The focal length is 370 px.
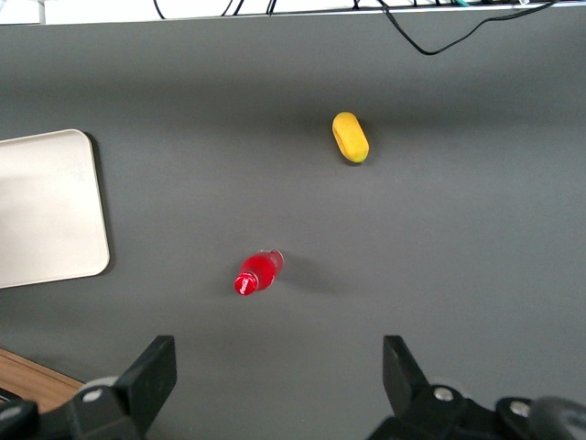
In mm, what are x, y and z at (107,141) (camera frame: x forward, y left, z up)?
(660, 345, 137)

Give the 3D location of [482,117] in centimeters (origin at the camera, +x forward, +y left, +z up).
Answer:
(60.5, -30.5, 16.5)

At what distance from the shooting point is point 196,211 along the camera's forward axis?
2.133ft

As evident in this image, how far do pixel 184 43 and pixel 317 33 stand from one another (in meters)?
0.234

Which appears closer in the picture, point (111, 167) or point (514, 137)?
point (514, 137)

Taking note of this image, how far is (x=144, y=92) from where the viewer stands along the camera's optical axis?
652 mm

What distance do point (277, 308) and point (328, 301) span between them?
90 millimetres

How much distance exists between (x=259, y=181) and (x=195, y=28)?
291 mm

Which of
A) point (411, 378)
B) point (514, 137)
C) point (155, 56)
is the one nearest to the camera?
point (411, 378)

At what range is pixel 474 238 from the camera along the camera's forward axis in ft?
2.009

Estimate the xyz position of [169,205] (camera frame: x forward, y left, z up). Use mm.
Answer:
(654, 232, 21)

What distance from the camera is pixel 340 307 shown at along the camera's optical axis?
637 millimetres

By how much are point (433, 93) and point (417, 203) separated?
18.7cm

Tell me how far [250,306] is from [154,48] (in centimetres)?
49.0

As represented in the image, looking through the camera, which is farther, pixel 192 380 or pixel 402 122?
pixel 192 380

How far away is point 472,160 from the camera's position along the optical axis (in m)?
0.609

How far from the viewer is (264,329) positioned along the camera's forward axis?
0.651m

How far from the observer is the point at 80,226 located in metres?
0.668

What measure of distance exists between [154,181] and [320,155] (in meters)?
0.300

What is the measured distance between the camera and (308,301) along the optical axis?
0.640 metres

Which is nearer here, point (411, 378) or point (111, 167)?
point (411, 378)

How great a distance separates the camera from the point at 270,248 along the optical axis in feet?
2.109

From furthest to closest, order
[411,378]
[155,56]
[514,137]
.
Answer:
[155,56] → [514,137] → [411,378]
